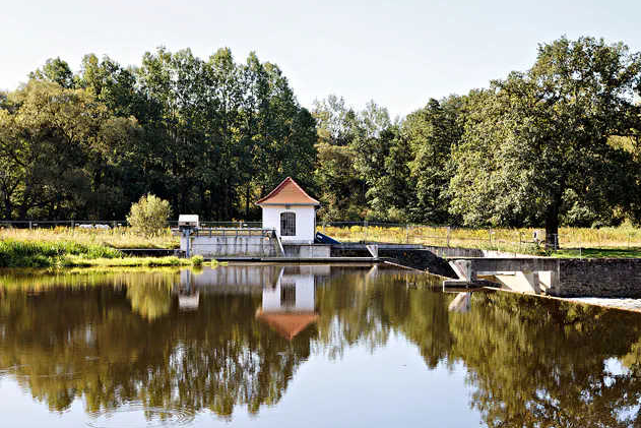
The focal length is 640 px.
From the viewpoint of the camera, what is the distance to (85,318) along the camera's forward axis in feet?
53.1

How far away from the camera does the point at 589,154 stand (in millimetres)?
28051

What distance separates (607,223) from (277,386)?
41235 millimetres

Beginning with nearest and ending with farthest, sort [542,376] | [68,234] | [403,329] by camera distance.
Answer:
[542,376] → [403,329] → [68,234]

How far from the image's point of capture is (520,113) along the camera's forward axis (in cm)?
2932

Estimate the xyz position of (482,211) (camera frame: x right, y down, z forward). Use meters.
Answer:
(7.83, -0.11, 30.47)

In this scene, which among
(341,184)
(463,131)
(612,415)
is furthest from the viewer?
(341,184)

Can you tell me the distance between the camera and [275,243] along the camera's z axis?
119 ft

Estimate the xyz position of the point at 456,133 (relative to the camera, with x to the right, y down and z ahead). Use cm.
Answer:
(1202, -708, 5591)

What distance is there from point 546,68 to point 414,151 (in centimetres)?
2912

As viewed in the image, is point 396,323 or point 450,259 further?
point 450,259

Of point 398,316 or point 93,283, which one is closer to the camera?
point 398,316

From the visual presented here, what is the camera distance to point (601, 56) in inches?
1134

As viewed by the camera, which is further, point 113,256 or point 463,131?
point 463,131

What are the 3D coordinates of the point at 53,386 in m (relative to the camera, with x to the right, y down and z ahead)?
(-4.20, 2.73, 10.26)

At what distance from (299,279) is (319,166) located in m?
45.1

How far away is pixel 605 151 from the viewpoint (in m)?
28.4

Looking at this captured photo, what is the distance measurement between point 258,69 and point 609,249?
123 feet

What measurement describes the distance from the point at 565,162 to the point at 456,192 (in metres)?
7.85

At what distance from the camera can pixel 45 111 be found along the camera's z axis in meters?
48.0

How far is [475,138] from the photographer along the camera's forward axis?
34.6 metres

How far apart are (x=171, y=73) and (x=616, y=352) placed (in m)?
49.8

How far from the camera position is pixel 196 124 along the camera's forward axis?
55890mm
